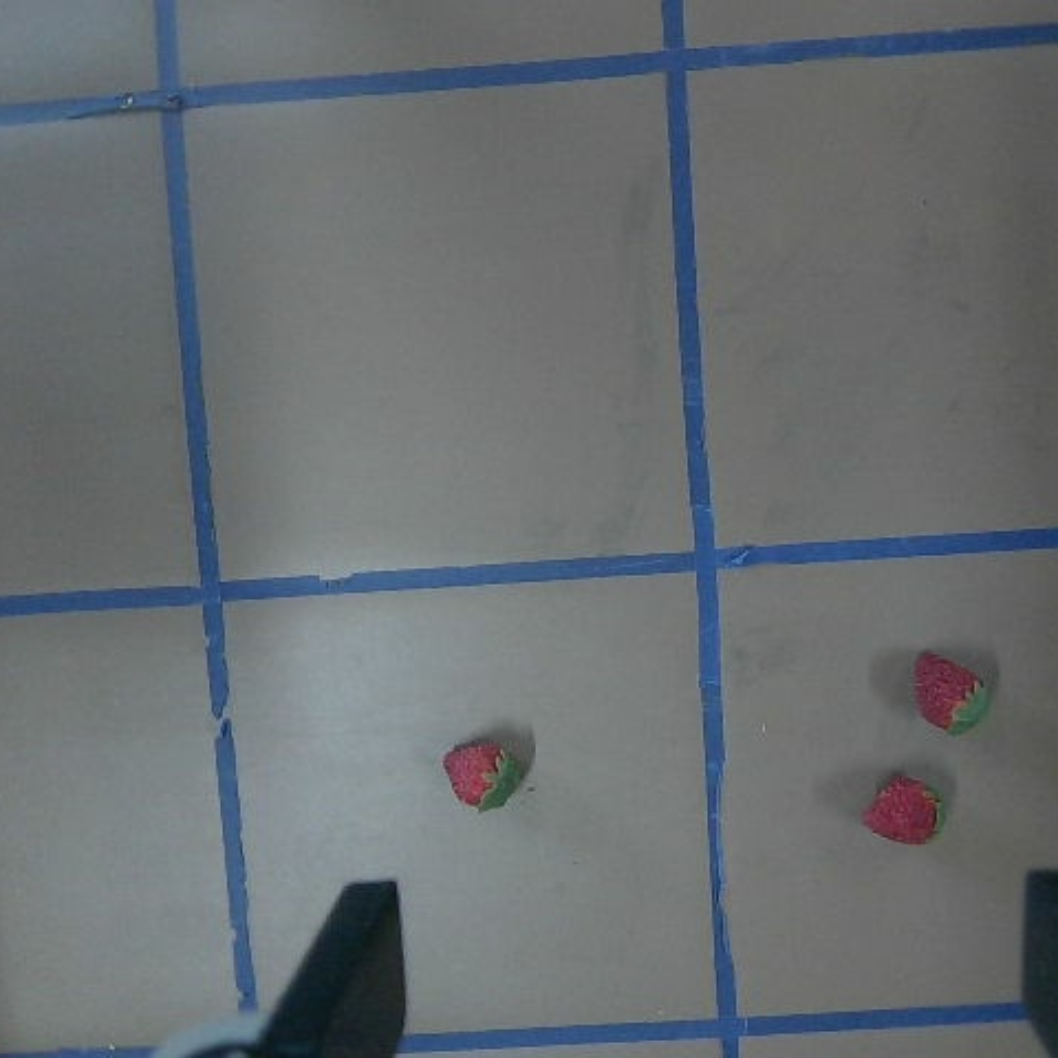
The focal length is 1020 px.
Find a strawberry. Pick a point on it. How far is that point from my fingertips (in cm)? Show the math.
Where the fingertips would meet: at (706, 900), depth ≈ 16.0 cm
Strawberry: at (481, 770), depth ≈ 48.4 cm
Forward = object depth − fingertip depth = 48.4 − 16.0 = 32.4 cm
Right of the fingertips ≈ -8.2 cm
Down from the fingertips ≈ 5.5 cm
Total distance = √(forward² + right² + down²) = √(32.4² + (-8.2)² + 5.5²) = 33.9 cm
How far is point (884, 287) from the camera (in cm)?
48.9
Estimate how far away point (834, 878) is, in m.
0.512
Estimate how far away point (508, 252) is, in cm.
49.0
